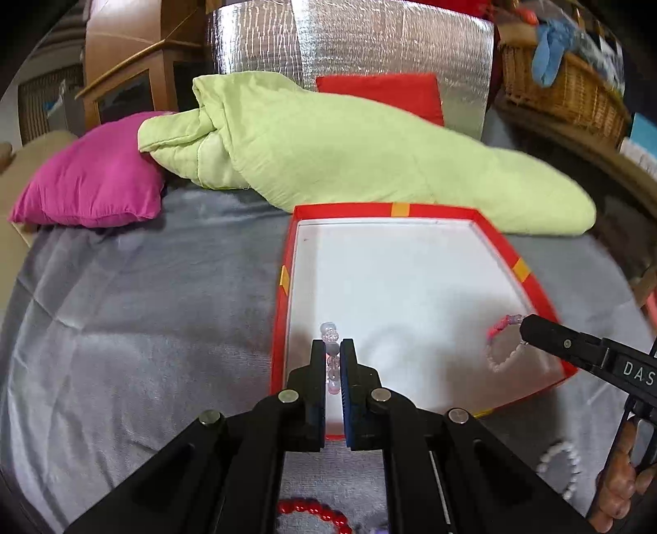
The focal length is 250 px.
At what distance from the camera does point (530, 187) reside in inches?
11.56

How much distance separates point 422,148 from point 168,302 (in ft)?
1.23

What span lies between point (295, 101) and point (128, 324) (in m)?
0.36

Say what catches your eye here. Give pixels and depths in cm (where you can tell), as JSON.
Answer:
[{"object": "clear pink bead bracelet", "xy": [330, 333]}, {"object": "grey blanket", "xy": [143, 329], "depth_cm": 21.1}, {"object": "red box", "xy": [279, 321], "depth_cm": 19.7}, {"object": "pink-and-white bead bracelet", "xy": [503, 349]}, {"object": "wicker basket", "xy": [562, 86]}, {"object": "lime green quilt", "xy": [349, 152], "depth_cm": 29.3}]

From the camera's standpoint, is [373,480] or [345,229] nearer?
[373,480]

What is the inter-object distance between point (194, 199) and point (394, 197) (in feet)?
1.05

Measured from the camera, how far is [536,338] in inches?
4.48

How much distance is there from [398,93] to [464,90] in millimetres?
271

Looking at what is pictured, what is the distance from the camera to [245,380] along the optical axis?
0.18 m

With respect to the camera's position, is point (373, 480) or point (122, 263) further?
point (122, 263)

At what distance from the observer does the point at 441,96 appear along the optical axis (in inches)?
25.15

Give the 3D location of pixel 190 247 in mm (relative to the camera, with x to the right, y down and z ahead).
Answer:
(-197, -50, 321)

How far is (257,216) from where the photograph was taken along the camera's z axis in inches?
14.16

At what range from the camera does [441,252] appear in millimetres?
282

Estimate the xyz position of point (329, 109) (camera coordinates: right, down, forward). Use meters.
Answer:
(0.002, -0.235, 0.284)

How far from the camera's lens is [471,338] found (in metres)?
0.20

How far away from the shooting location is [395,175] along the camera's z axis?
309 mm
